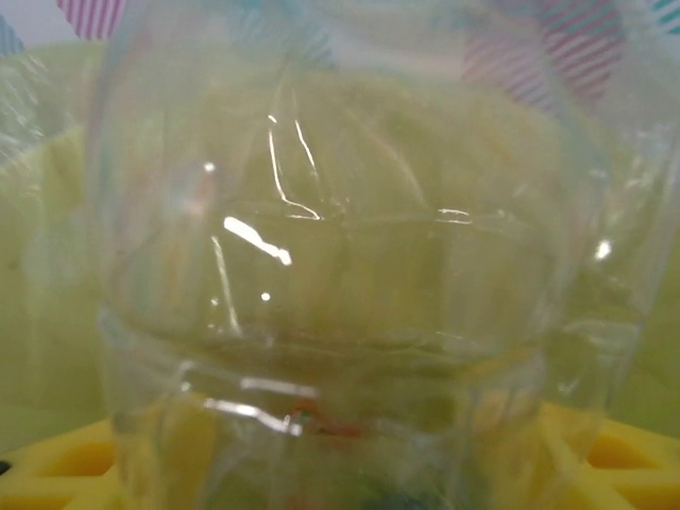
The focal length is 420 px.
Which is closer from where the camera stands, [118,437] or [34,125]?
[118,437]

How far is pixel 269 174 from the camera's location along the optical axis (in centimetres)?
20.7

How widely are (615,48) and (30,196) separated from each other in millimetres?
287

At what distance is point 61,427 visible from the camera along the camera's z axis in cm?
17.9

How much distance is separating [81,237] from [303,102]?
0.419 ft

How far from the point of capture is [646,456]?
63 millimetres

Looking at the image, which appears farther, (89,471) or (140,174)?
(140,174)

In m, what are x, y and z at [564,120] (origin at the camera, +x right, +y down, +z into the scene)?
(0.126, -0.075, 0.228)

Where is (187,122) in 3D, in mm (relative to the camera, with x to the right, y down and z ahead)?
(-73, -66, 205)

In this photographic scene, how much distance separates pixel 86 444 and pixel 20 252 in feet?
0.372

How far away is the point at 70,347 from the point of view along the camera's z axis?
0.588 ft

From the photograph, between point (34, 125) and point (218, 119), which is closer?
point (34, 125)

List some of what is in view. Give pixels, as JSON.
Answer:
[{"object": "clear bottle", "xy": [340, 267]}]

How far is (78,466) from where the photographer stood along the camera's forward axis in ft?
0.225

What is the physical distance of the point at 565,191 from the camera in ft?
0.690

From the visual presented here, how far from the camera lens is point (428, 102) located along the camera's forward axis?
233 millimetres

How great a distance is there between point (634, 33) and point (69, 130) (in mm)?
273

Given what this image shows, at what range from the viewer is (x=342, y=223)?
19.4 cm
